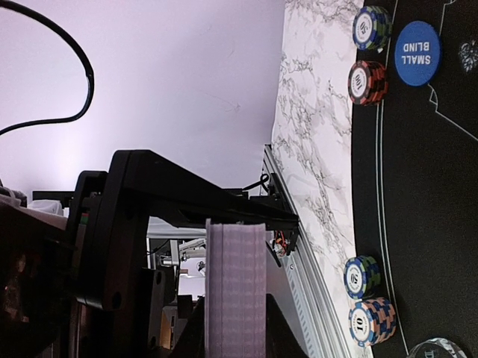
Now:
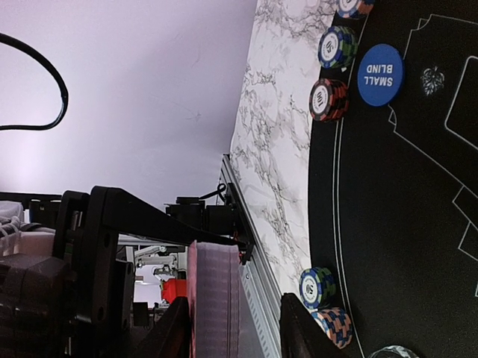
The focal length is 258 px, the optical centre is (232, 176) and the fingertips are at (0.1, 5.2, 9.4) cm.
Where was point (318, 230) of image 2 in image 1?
[362, 217]
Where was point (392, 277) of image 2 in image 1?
[438, 265]
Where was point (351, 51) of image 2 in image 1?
[386, 30]
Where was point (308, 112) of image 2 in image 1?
[347, 97]
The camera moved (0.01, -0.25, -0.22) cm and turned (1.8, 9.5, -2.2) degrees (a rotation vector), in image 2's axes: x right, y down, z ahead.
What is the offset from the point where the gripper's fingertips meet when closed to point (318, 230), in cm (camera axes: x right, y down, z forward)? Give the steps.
In image 1: (362, 217)
Lens distortion: too large to triangulate
Estimated depth ≈ 24.2 cm
Right of the camera ≈ 8.5 cm
Down from the camera ≈ 5.3 cm
From the fingertips = (right, down, depth) - fingertips = (8.5, 5.3, 24.2) - (0.1, 5.2, 9.4) = (8.4, 0.1, 14.8) cm
If I closed now, would that point be between the fingertips? no
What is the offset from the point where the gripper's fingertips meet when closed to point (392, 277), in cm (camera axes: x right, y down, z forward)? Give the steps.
In image 1: (438, 265)
Lens distortion: too large to triangulate
Estimated depth ≈ 14.4 cm
Right of the camera ≈ 11.0 cm
Down from the camera ≈ 6.9 cm
From the fingertips = (right, down, depth) - fingertips = (11.0, 6.9, 14.4) - (0.1, 5.2, 9.4) = (10.9, 1.7, 5.0) cm
If I closed now, would that point be between the fingertips? no
